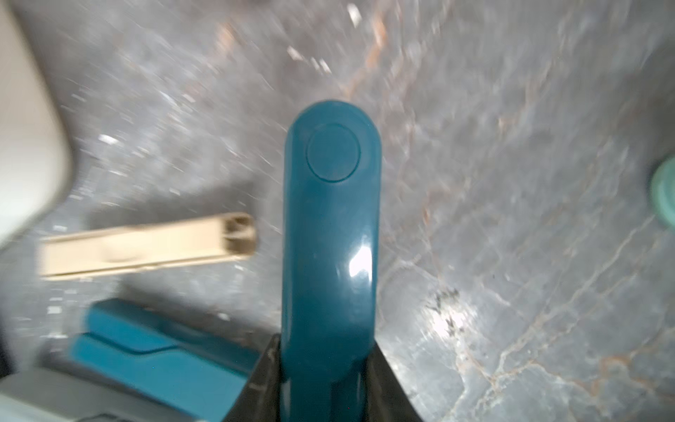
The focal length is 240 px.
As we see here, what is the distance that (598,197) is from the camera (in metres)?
0.14

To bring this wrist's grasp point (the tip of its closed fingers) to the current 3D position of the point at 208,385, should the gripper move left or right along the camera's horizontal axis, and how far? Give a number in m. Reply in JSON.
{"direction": "left", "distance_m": 0.067}

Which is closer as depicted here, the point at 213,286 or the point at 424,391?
the point at 424,391

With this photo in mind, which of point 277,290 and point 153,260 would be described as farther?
point 277,290

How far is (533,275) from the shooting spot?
13.7 centimetres

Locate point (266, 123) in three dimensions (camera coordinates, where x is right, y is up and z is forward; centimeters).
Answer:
(-4.2, 5.8, 16.8)

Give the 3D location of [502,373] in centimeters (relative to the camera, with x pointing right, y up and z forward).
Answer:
(10.2, -8.7, 13.6)

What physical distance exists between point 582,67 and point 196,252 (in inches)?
9.72

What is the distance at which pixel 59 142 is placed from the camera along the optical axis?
179 mm

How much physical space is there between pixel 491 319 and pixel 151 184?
24.6 centimetres

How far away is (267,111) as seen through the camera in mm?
169

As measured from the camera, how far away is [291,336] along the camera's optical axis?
76 mm

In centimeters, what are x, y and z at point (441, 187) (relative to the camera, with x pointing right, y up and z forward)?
(7.3, 1.4, 14.8)

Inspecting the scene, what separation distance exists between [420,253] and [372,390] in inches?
3.64

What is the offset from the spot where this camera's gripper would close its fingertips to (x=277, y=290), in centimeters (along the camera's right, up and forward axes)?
(-3.2, 0.1, 6.4)

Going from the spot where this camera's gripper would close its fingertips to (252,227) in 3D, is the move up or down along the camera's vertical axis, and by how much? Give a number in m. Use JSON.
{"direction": "up", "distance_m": 0.040}

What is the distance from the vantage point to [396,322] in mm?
147

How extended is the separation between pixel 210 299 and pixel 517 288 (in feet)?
0.64

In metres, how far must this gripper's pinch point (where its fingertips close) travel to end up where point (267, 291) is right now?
0.08

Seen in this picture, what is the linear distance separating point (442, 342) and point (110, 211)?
0.25 meters

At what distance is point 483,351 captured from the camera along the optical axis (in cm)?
13.8

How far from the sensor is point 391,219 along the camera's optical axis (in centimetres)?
15.1

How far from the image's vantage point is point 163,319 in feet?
0.53

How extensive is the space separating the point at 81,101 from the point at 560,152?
348mm
